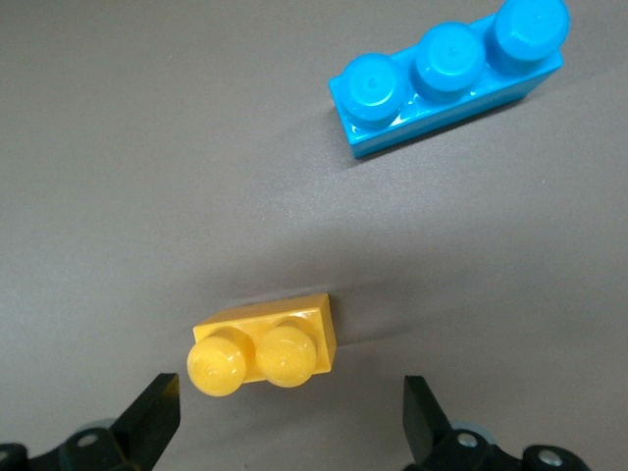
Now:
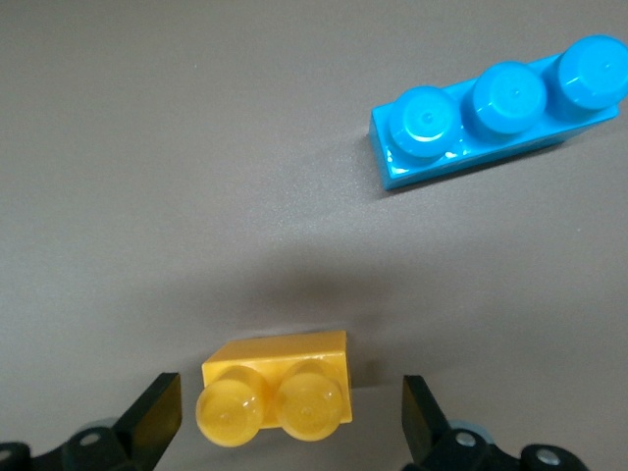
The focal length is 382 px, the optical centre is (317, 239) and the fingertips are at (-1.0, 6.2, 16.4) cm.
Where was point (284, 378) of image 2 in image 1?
[264, 334]
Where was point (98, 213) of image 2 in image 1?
[95, 202]
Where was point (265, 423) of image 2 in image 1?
[250, 375]
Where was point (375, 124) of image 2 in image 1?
[333, 94]
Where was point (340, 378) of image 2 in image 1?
[315, 331]
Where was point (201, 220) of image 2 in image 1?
[188, 200]
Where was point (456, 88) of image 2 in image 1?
[405, 54]
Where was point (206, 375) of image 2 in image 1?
[197, 335]
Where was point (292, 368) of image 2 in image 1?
[273, 325]
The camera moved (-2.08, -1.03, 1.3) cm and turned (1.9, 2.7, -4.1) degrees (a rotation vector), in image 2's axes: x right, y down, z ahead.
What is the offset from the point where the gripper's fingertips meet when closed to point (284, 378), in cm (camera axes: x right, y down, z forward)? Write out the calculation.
In image 1: (264, 334)
Lens distortion: small
Without the rotation = (264, 334) rotated by (-1.9, -2.7, 4.1) degrees = (238, 344)
Shift in x = 238 - 284 = -46 px
Pixels from centre = 238 - 317 = -79 px
Depth = (focal length × move right - pixels from centre × move ahead) / shift = (382 × (-2.08) - (-79) × 1.3) / (-46) = (-794.56 - (-102.7)) / (-46) = -691.86 / (-46) = 15.0 cm
Right of the camera = (x - centre x) × depth / focal length = (284 - 317) × 15.0 / 382 = -1.3 cm
Down from the camera = (y - centre y) × depth / focal length = (378 - 239) × 15.0 / 382 = 5.5 cm
Offset = (right, down, depth) - fingertips = (-1.3, 5.5, 15.0) - (-1.0, 6.2, 16.4) = (-0.3, -0.7, -1.4) cm
Between the fingers? yes
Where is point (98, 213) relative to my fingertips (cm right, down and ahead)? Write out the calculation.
In image 1: (95, 202)
Lens distortion: small
Without the rotation = (95, 202) rotated by (-1.9, -2.7, 4.1) degrees = (74, 197)
Shift in x = 74 - 98 = -24 px
Pixels from centre = 74 - 317 = -243 px
Depth = (focal length × move right - pixels from centre × move ahead) / shift = (382 × (-2.08) - (-243) × 1.3) / (-24) = (-794.56 - (-315.9)) / (-24) = -478.66 / (-24) = 19.9 cm
Right of the camera = (x - centre x) × depth / focal length = (98 - 317) × 19.9 / 382 = -11.4 cm
Down from the camera = (y - centre y) × depth / focal length = (213 - 239) × 19.9 / 382 = -1.4 cm
Offset = (right, down, depth) - fingertips = (-11.4, -1.4, 19.9) - (-1.0, 6.2, 16.4) = (-10.4, -7.6, 3.5) cm
Between the fingers? no
